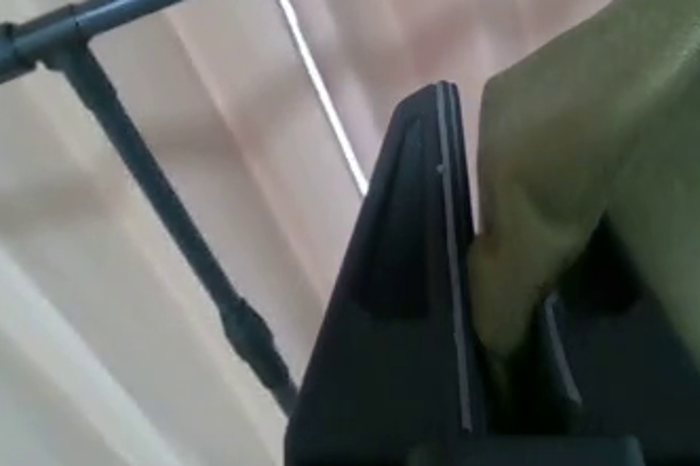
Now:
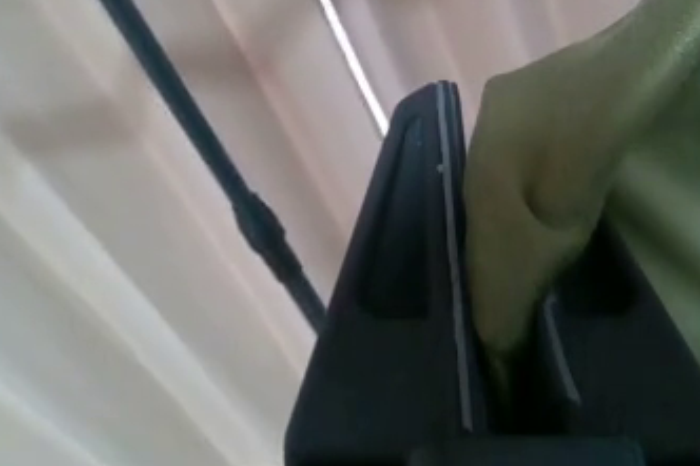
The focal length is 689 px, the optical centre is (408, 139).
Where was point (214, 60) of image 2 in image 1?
[198, 140]
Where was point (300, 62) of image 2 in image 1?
[289, 145]
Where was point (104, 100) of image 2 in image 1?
[83, 180]
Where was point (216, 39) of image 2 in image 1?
[203, 119]
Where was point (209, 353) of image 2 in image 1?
[179, 434]
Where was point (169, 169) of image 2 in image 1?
[147, 250]
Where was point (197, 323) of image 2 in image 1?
[167, 404]
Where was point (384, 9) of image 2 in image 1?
[377, 95]
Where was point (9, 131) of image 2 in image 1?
out of view
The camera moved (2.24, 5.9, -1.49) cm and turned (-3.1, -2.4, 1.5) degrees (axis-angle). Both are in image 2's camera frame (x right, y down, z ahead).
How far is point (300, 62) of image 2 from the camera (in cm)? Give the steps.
In image 1: (289, 145)
Lens distortion: small
With the camera's turn undone = (289, 145) rotated by (3.1, 2.4, -1.5) degrees = (318, 111)
Disparity in y = 111 - 62 = 49 px
Pixels from centre = 111 - 139 = -28 px
Depth = (focal length × move down - pixels from centre × move ahead) / disparity = (689 × 5.9 - (-28) × (-1.49)) / 49 = (4065.1 - 41.72) / 49 = 4023.38 / 49 = 82.1 cm
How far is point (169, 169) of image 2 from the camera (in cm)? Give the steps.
In image 1: (147, 250)
Lens distortion: small
With the camera's turn undone = (147, 250) rotated by (3.1, 2.4, -1.5) degrees = (184, 217)
Disparity in y = 217 - 169 = 48 px
Pixels from centre = 217 - 139 = 78 px
Depth = (focal length × move down - pixels from centre × move ahead) / disparity = (689 × 5.9 - 78 × (-1.49)) / 48 = (4065.1 - (-116.22)) / 48 = 4181.32 / 48 = 87.1 cm
